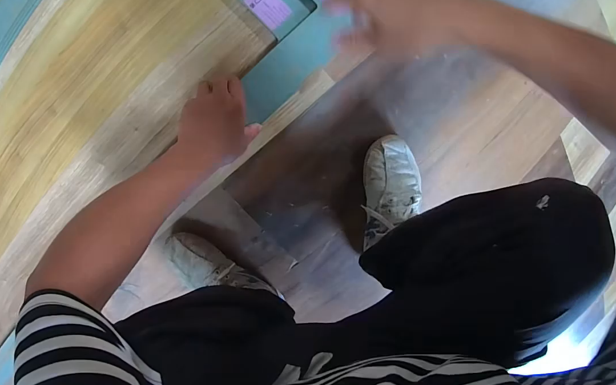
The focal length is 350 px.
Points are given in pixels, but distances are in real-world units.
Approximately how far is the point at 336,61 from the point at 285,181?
0.204 m

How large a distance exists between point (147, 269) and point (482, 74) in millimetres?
681

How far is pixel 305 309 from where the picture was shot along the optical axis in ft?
2.220

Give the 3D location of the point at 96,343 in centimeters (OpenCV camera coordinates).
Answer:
(-14.1, 11.2, 19.5)

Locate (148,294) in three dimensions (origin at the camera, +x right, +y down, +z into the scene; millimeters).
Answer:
(-302, 209, 615)

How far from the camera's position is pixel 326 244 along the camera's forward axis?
1.995 feet

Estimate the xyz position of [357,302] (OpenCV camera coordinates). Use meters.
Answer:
(0.101, 0.223, 0.678)

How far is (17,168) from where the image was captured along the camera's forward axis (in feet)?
1.603

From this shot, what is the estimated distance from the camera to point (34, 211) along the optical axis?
0.523 m

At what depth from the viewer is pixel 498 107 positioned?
566mm

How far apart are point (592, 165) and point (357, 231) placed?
64.0cm

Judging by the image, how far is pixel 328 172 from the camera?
22.05 inches

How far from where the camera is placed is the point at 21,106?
0.449 meters

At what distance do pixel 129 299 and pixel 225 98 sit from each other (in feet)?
1.478

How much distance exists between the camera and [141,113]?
0.486m

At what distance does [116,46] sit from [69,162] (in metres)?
0.218

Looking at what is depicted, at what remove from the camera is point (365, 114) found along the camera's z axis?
532 millimetres
